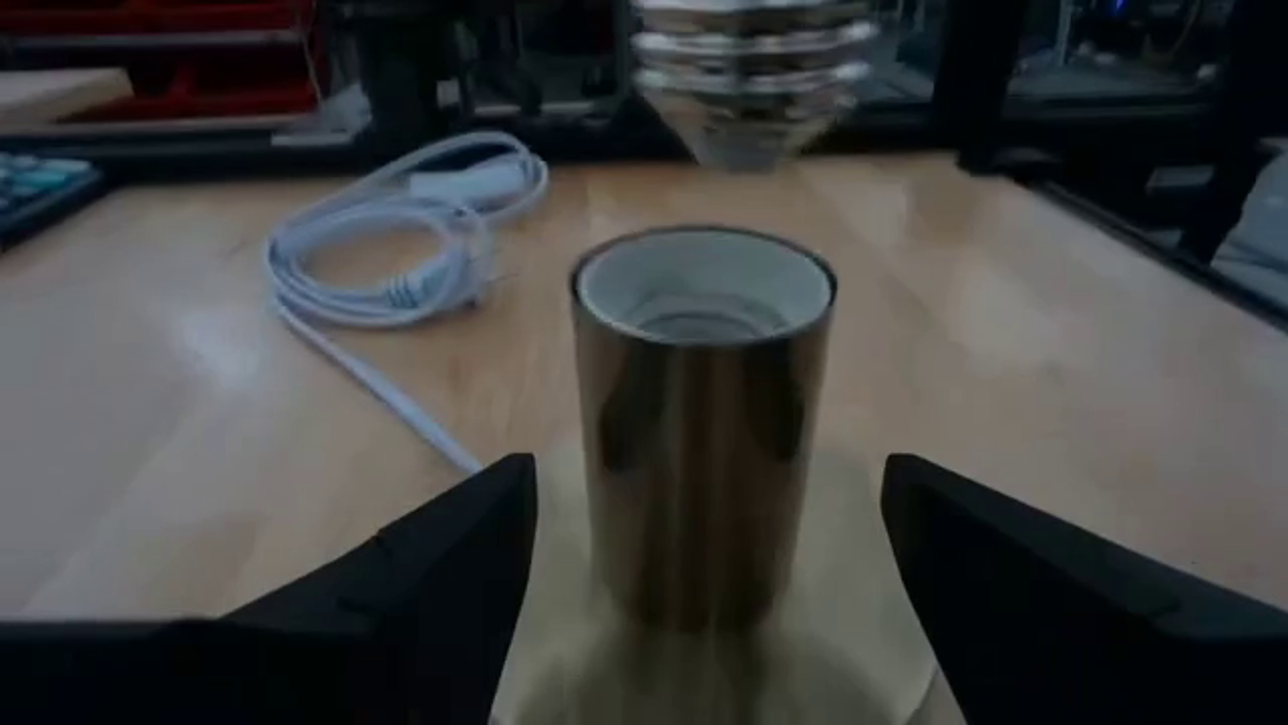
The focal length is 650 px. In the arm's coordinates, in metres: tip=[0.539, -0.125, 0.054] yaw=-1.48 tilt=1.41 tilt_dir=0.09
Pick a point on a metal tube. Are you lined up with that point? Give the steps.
Metal tube: pixel (703, 454)
Spot straight below the gripper: (709, 480)
Error right in the image ≈ -0.001 m
Error up in the image ≈ 0.000 m
Image right, in the arm's axes = (cos(yaw), sin(yaw)) = (cos(-1.48), sin(-1.48)) = (0.091, -0.996)
Image up, in the arm's axes = (-sin(yaw), cos(yaw)) = (0.996, 0.091)
Move = error right × image right + error up × image up = -0.001 × (0.091, -0.996) + 0.000 × (0.996, 0.091) = (0.000, 0.001) m
Target = tip + move = (0.539, -0.125) + (0.000, 0.001) = (0.539, -0.124) m
Length of the move = √(0.000² + 0.001²) = 0.001 m
Lined up (within 0.02 m)? 0.001 < 0.02, so yes
